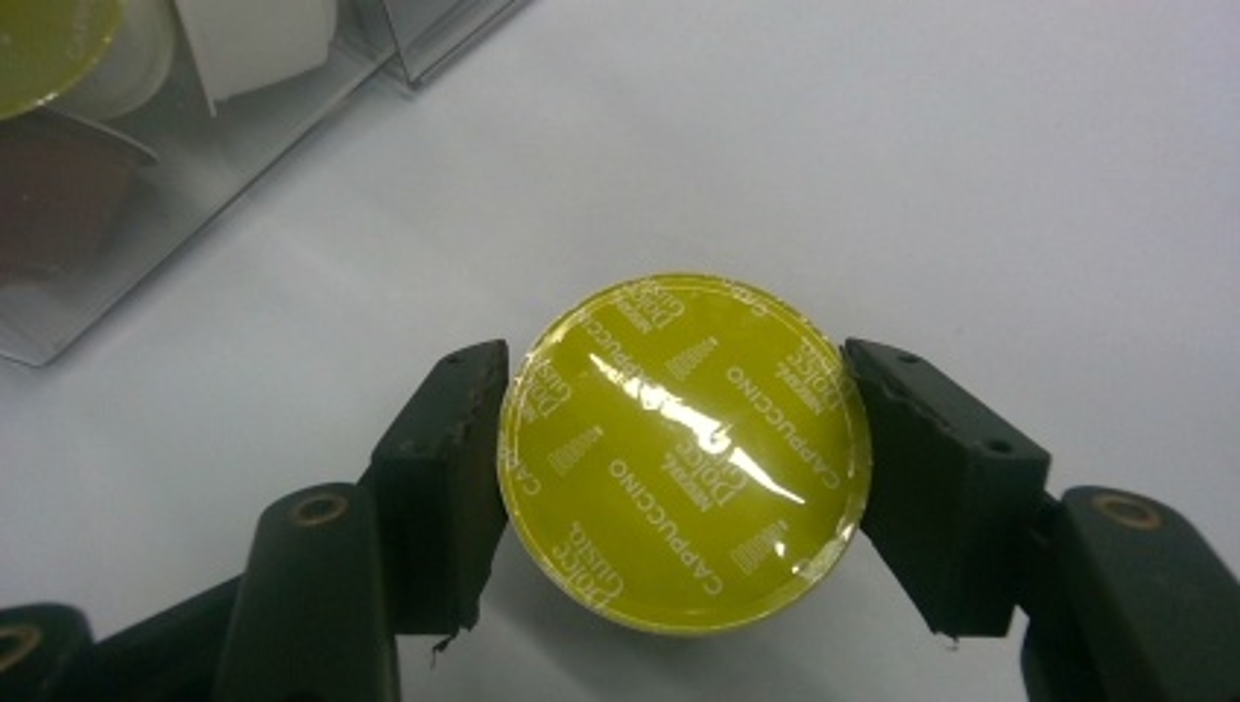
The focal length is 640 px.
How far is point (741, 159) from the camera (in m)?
0.161
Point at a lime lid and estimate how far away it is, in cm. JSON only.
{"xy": [57, 33], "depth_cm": 9.7}
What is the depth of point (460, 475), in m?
0.072
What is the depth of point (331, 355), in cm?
13.6
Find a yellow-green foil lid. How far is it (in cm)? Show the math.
Location: (685, 431)
Opposite edges: (501, 454), (870, 454)
Apparent size = 870 - 501 = 369 px
Physical size ≈ 5.1 cm
Depth = focal length · physical size / apparent size = 640 · 5.1 / 369 = 8.8 cm
